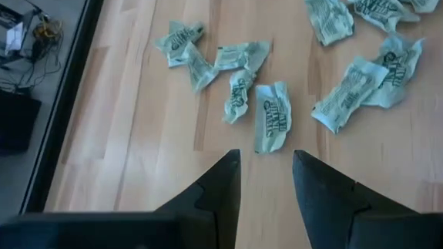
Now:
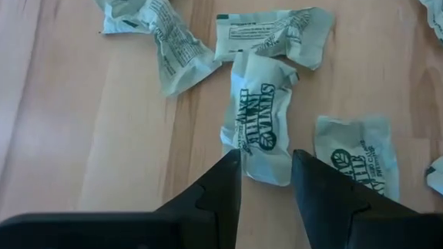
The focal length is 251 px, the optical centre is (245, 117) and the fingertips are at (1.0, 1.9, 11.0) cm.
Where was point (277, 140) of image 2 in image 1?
[244, 101]
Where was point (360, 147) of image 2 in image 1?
[275, 98]
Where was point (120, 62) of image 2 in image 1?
[175, 80]
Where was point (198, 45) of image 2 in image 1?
[208, 65]
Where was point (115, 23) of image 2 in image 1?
[172, 61]
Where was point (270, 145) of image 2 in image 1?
[241, 104]
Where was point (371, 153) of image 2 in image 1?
[279, 100]
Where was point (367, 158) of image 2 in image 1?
[277, 103]
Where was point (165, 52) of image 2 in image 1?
[193, 71]
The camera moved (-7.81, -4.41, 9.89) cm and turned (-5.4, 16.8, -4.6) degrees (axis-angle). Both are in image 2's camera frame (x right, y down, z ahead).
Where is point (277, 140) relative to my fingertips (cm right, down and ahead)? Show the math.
In image 1: (244, 101)
Lens distortion: small
Corrected for the turn = (244, 101) rotated by (5.4, -16.8, 4.6) degrees = (170, 72)
Parallax in x = 170 - 277 = -107 px
Pixels from centre = 170 - 245 = -75 px
Depth = (focal length × move right - pixels from centre × move ahead) / parallax = (251 × (-7.81) - (-75) × 9.89) / (-107) = (-1960.31 - (-741.75)) / (-107) = -1218.56 / (-107) = 11.4 cm
Right of the camera = (x - centre x) × depth / focal length = (277 - 245) × 11.4 / 251 = 1.5 cm
Down from the camera = (y - centre y) × depth / focal length = (140 - 117) × 11.4 / 251 = 1.0 cm
Offset = (right, down, depth) - fingertips = (1.5, 1.0, 11.4) - (1.0, 1.9, 11.0) = (0.5, -0.9, 0.4) cm
Between the fingers? maybe
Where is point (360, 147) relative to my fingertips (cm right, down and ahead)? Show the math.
In image 1: (275, 98)
Lens distortion: small
Corrected for the turn = (275, 98) rotated by (5.4, -16.8, 4.6) degrees = (203, 73)
Parallax in x = 203 - 360 = -157 px
Pixels from centre = 203 - 245 = -42 px
Depth = (focal length × move right - pixels from centre × move ahead) / parallax = (251 × (-7.81) - (-42) × 9.89) / (-157) = (-1960.31 - (-415.38)) / (-157) = -1544.93 / (-157) = 9.8 cm
Right of the camera = (x - centre x) × depth / focal length = (360 - 245) × 9.8 / 251 = 4.5 cm
Down from the camera = (y - centre y) × depth / focal length = (147 - 117) × 9.8 / 251 = 1.2 cm
Offset = (right, down, depth) - fingertips = (4.5, 1.2, 9.8) - (1.0, 1.9, 11.0) = (3.5, -0.7, -1.2) cm
Between the fingers? maybe
